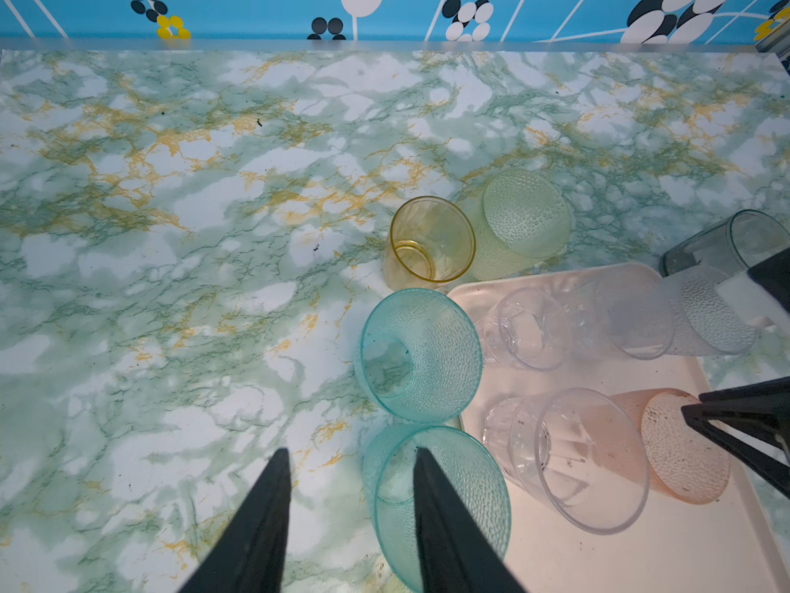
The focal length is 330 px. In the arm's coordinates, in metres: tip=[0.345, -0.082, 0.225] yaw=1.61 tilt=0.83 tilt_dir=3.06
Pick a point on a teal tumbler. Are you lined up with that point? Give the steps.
Teal tumbler: at (466, 462)
Spot straight below the gripper: (316, 426)
Offset right in the image ≈ 0.084 m
Offset up in the image ≈ -0.014 m
Image right, in the arm's axes = (cos(yaw), sin(yaw)) = (cos(1.61), sin(1.61)) = (-0.039, 0.999)
Image up, in the arm's axes = (-sin(yaw), cos(yaw)) = (-0.999, -0.039)
Move = offset right × image right + offset up × image up = 0.084 × (-0.039, 0.999) + (-0.014) × (-0.999, -0.039) = (0.011, 0.084) m
New position = tip + move = (0.345, -0.082) + (0.011, 0.084) = (0.356, 0.002) m
Distance to move = √(0.011² + 0.084²) = 0.085 m
Lined up (within 0.02 m)? 0.085 ≥ 0.02, so no
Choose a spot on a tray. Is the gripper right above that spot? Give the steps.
Tray: at (690, 546)
Spot straight below the gripper: (316, 426)
Offset right in the image ≈ 0.338 m
Offset up in the image ≈ -0.101 m
Image right, in the arm's axes = (cos(yaw), sin(yaw)) = (cos(1.61), sin(1.61)) = (-0.039, 0.999)
Image up, in the arm's axes = (-sin(yaw), cos(yaw)) = (-0.999, -0.039)
Move = offset right × image right + offset up × image up = 0.338 × (-0.039, 0.999) + (-0.101) × (-0.999, -0.039) = (0.088, 0.342) m
New position = tip + move = (0.345, -0.082) + (0.088, 0.342) = (0.433, 0.260) m
Distance to move = √(0.088² + 0.342²) = 0.353 m
Lined up (within 0.02 m)? 0.353 ≥ 0.02, so no
